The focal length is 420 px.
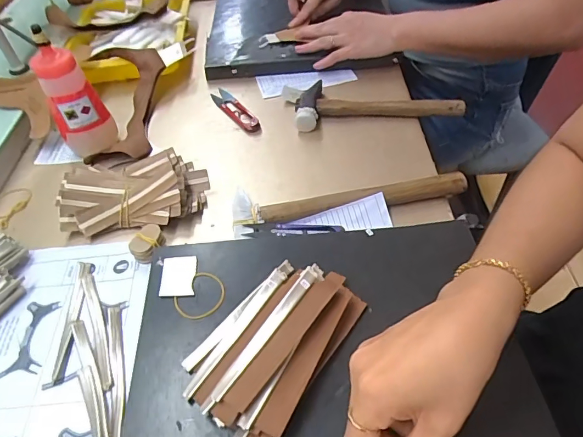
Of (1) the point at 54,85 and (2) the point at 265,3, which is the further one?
(2) the point at 265,3

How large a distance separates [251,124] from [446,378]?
1.356 feet

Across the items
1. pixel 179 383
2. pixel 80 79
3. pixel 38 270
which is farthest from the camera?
pixel 80 79

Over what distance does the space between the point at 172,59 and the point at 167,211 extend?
1.000 feet

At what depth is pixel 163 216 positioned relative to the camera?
447 millimetres

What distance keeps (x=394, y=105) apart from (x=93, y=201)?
384mm

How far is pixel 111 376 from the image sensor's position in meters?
0.352

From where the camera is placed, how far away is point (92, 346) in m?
0.371

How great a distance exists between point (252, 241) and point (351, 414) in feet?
0.658

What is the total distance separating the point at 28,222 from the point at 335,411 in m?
0.395

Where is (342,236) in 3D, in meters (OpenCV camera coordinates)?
(0.049, 0.018, 0.410)

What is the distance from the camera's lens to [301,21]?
0.684 metres

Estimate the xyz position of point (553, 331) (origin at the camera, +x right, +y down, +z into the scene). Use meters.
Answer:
(0.255, 0.110, 0.412)

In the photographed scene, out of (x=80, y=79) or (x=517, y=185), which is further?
(x=80, y=79)

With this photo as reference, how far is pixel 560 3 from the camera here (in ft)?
1.558

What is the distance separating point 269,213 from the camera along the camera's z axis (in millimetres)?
443

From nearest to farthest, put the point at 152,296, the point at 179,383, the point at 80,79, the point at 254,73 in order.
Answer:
the point at 179,383, the point at 152,296, the point at 80,79, the point at 254,73

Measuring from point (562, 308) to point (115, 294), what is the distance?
443 mm

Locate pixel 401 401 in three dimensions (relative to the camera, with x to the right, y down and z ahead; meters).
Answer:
(0.062, 0.104, 0.241)

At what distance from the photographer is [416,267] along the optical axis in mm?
384

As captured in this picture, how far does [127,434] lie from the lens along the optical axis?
309mm

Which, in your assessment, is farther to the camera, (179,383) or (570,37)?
(570,37)

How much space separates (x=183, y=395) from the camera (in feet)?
1.039
